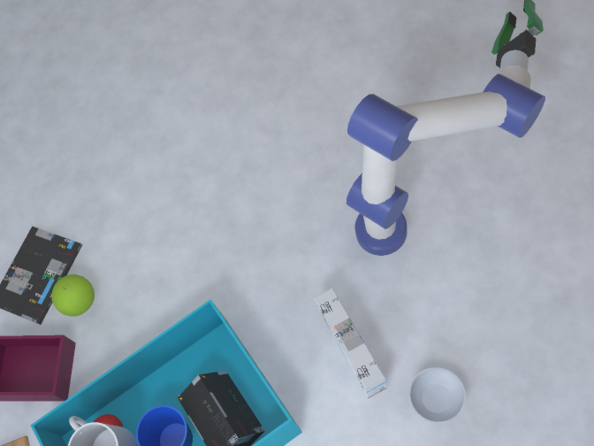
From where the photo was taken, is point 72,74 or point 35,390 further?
point 72,74

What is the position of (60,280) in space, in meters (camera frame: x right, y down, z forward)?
(-0.462, 0.111, 1.481)

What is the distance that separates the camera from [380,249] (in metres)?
1.448

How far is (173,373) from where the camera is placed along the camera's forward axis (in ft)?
4.714

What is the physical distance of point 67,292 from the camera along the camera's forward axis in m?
1.459

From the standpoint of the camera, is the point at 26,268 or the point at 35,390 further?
the point at 26,268

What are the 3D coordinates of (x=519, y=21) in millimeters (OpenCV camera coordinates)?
(469, -425, 1647)

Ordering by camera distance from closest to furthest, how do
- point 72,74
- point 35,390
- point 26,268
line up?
1. point 35,390
2. point 26,268
3. point 72,74

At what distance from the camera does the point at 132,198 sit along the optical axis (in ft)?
5.288

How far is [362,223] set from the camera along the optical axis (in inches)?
57.92

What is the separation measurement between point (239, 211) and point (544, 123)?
2.066 ft

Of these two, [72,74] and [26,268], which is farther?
[72,74]

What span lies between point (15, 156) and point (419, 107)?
38.25 inches

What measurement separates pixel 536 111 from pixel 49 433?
1.003 metres

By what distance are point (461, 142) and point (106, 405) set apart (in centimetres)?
86.0

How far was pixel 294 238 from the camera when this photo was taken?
1518 millimetres

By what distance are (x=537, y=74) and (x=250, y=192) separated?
24.88 inches

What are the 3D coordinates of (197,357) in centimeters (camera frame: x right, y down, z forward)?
(-18.8, 25.3, 144.4)

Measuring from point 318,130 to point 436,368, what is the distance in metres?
0.556

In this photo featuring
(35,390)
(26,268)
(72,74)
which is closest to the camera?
(35,390)

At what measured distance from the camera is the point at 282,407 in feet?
4.147

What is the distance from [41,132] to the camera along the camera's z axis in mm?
1720

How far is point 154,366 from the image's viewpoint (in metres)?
1.427
